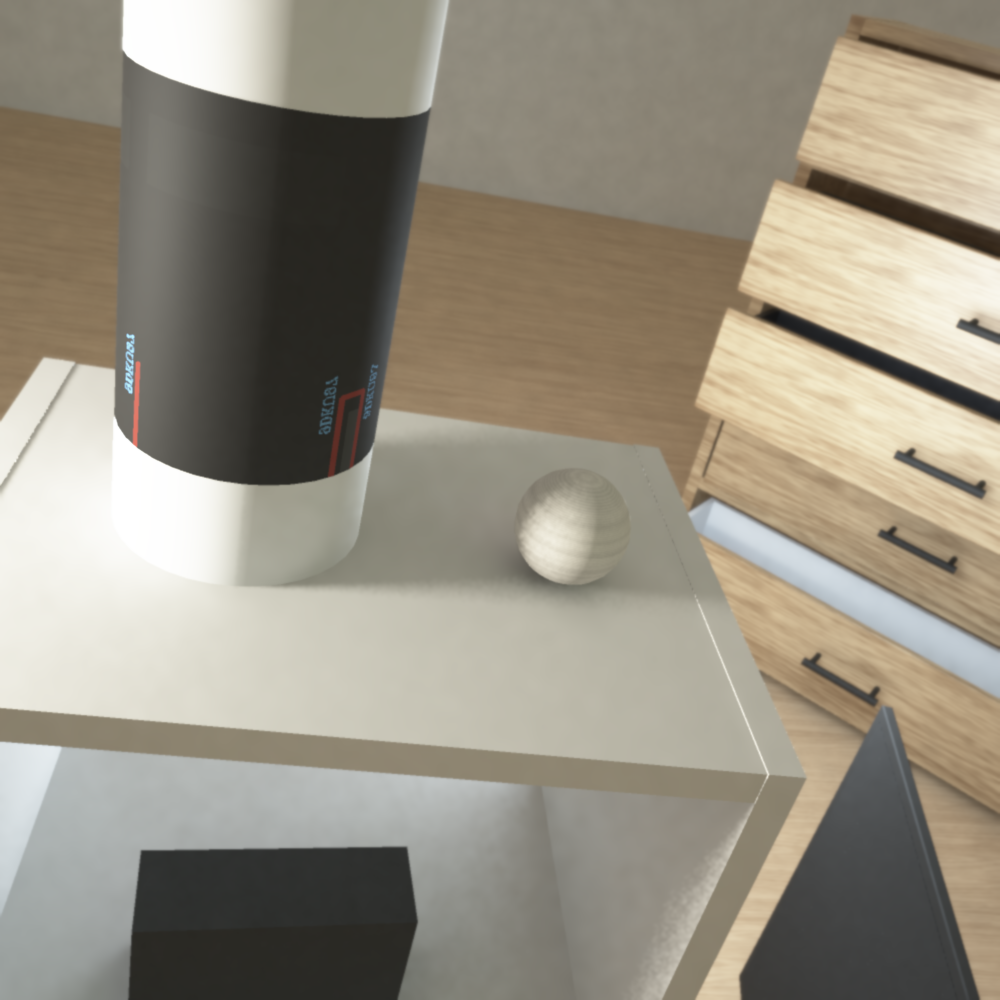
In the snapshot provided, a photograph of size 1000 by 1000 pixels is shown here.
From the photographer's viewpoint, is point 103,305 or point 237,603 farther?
point 103,305

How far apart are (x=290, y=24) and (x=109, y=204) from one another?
2454mm

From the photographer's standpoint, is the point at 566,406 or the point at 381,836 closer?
the point at 381,836

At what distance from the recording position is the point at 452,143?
3.178m

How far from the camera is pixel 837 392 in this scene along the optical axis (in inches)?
47.96

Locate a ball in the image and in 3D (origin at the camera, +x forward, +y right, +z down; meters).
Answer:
[572,526], at (0.363, 0.025, 0.009)

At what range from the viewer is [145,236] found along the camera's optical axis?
0.975 feet

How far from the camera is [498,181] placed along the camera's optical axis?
325.6 cm

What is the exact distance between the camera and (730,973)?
101.8cm

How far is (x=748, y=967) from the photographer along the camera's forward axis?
2.921ft

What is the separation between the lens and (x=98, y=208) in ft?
8.005

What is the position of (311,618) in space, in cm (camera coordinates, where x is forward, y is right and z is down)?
(34.2, -6.2, 3.9)

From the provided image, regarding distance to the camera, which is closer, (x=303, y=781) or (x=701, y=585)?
(x=701, y=585)

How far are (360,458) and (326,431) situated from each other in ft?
0.084

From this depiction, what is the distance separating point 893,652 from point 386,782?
91.0 cm

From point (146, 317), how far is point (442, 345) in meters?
1.891

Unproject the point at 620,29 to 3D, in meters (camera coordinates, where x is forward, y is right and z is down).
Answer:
(3.062, 0.353, -1.378)

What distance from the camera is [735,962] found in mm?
1030
